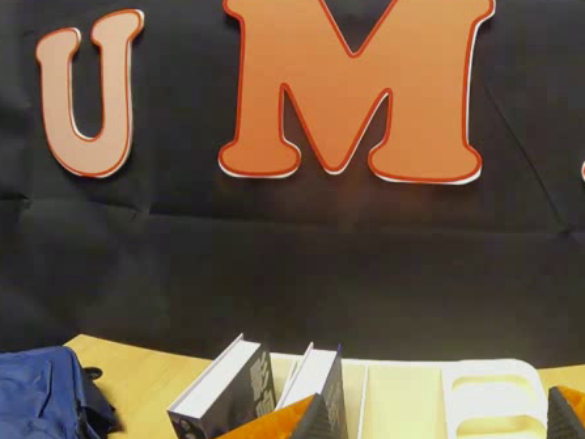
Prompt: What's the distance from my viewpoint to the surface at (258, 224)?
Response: 0.627 m from the camera.

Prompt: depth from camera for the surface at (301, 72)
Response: Approximately 0.524 m.

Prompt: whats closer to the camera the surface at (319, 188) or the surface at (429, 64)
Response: It looks like the surface at (429, 64) is nearer.

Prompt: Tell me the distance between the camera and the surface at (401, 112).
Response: Depth: 0.510 m.

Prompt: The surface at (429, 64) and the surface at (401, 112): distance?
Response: About 0.079 m.

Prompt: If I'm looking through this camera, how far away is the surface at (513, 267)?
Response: Around 0.557 m.

